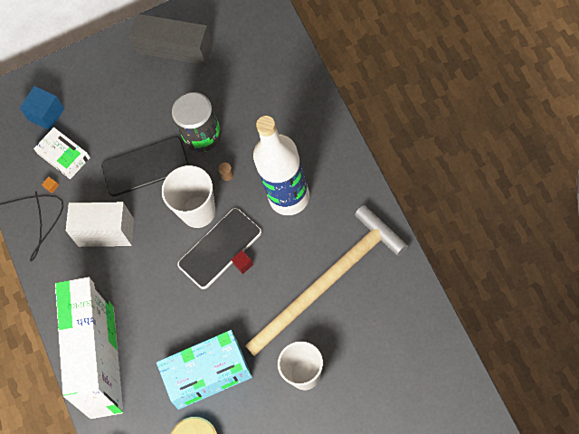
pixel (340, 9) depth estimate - 11 ft
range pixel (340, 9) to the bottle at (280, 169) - 4 ft
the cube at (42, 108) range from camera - 8 ft
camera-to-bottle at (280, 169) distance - 7 ft
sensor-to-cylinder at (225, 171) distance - 8 ft
